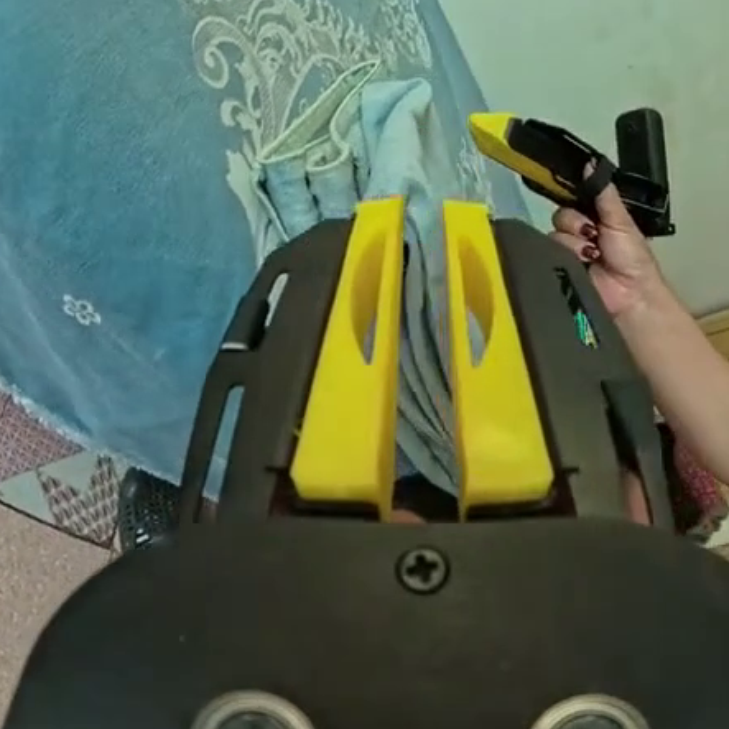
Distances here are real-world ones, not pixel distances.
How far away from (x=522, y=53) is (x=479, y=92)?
0.711 feet

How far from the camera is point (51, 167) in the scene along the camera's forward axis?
0.726 feet

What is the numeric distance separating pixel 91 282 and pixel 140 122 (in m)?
0.11

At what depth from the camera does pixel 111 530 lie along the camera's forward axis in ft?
3.25

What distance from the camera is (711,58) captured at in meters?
1.12

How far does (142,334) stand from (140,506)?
874 millimetres

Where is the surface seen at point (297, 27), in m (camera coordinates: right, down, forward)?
(-0.091, -0.382, 0.438)

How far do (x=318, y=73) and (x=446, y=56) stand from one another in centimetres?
84.1

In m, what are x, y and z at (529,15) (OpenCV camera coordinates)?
(0.542, -1.133, 1.162)

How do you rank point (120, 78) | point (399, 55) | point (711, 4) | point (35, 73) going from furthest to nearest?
point (711, 4) > point (399, 55) > point (120, 78) > point (35, 73)

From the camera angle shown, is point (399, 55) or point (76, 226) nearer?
point (76, 226)

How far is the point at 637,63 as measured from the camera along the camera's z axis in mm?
1225

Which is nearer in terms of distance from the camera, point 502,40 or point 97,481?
point 97,481

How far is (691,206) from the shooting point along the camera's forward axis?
1.76 metres

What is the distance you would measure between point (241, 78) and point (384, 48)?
18.70 inches

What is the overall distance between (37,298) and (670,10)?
6.065 feet

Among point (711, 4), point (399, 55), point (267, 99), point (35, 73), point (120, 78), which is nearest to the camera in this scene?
point (35, 73)

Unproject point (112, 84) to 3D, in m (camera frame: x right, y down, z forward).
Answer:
(-0.168, -0.163, 0.235)

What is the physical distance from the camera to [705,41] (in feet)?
3.54

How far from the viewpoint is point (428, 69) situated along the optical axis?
887 mm

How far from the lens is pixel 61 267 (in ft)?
0.85

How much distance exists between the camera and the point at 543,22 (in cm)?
117.0

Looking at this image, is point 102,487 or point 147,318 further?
point 102,487
